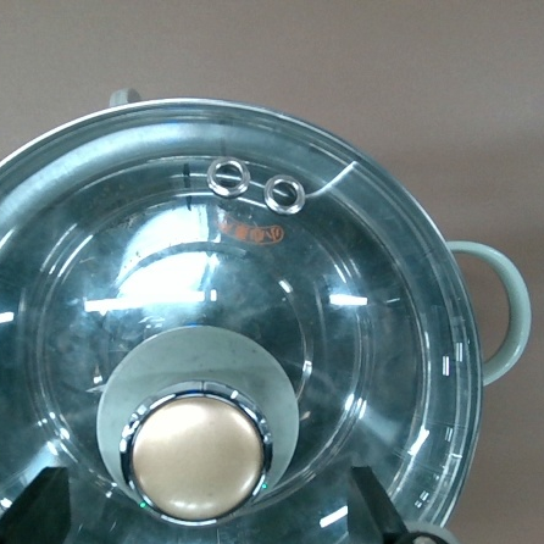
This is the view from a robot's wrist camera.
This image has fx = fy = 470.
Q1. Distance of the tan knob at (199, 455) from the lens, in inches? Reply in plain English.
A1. The tan knob at (199, 455) is at a depth of 5.3 inches.

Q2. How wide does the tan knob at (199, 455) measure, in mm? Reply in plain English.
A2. In reality, the tan knob at (199, 455) is 38 millimetres wide.

